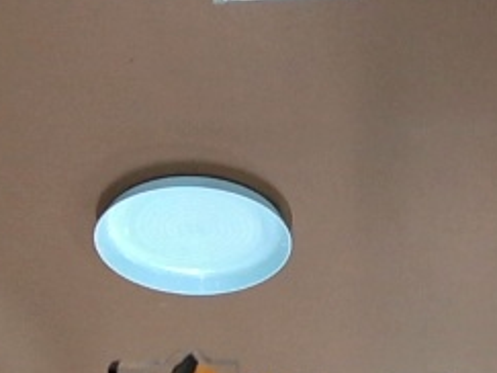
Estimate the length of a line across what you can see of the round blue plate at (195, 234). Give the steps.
Actual size ~ 18.5 cm
Edges: (95, 236), (291, 236)
Apparent size = 291 - 95 = 196 px
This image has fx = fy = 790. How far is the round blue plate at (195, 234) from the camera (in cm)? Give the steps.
Depth = focal length * actual size / apparent size = 790 * 18.5 / 196 = 74.6 cm
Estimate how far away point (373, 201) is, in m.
0.746
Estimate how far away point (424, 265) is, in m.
0.837
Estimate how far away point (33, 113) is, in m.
0.634
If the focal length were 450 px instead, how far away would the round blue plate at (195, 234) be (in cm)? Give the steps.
Depth = focal length * actual size / apparent size = 450 * 18.5 / 196 = 42.5 cm
